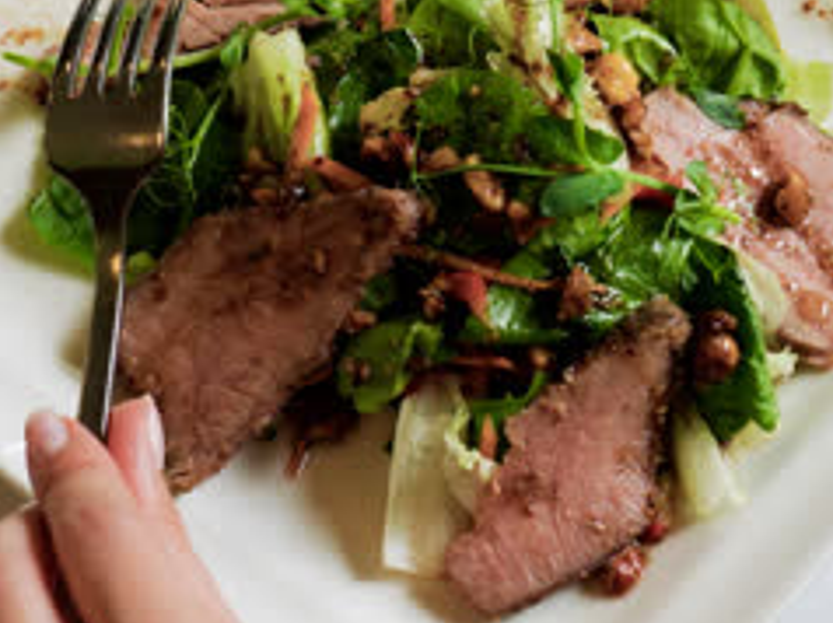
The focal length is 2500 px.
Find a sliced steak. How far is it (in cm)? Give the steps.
Location: (575, 467)
Edge pixels: (481, 610), (677, 309)
Apparent size = sqrt((677 - 481)**2 + (610 - 309)**2) = 359 px
Real size ~ 8.0 cm
Depth = focal length * real size / apparent size = 2500 * 8.0 / 359 = 55.7 cm
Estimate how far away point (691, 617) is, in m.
0.54
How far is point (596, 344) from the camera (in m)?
0.56
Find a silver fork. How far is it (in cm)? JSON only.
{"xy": [117, 120], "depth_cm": 58.9}
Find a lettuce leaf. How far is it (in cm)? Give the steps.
Location: (425, 481)
Edge pixels: (414, 572), (435, 379)
Apparent size = sqrt((435 - 414)**2 + (572 - 379)**2) = 194 px
Real size ~ 4.4 cm
Depth = focal length * real size / apparent size = 2500 * 4.4 / 194 = 56.7 cm
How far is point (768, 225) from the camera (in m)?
0.59
